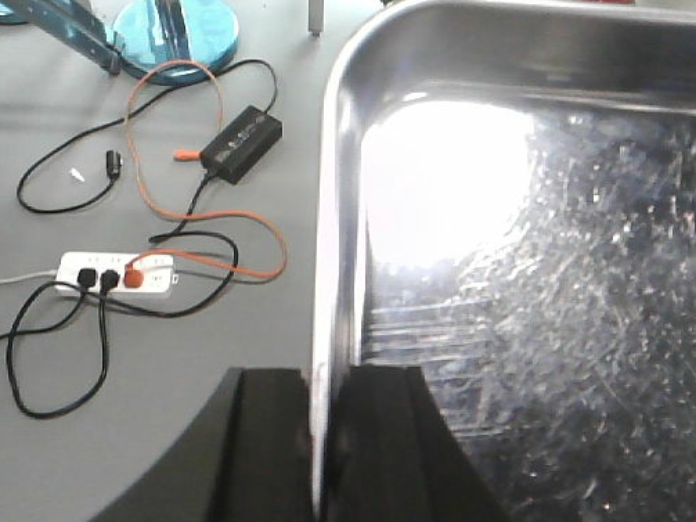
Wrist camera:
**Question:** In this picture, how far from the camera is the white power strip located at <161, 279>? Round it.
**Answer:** About 127 centimeters

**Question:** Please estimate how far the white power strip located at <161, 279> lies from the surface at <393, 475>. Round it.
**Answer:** About 124 centimeters

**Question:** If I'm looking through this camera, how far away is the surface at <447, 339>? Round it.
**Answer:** About 19 centimeters

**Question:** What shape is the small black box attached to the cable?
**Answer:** Rectangular, like a small brick.

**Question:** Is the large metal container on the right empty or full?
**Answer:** The part of the metal container that can be seen looks empty.

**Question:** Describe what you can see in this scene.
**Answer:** A shiny metal tray or basin with a raised rim fills the right side, above a grey surface. On the left, black and orange cables run around a power strip and a small black box, and part of a round blue object shows at the top. Dark gripper fingers reach in from the bottom edge.

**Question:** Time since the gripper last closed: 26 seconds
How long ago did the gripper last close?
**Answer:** The gripper last closed 26 seconds ago.

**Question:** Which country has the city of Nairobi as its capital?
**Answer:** Nairobi is the capital of Kenya.

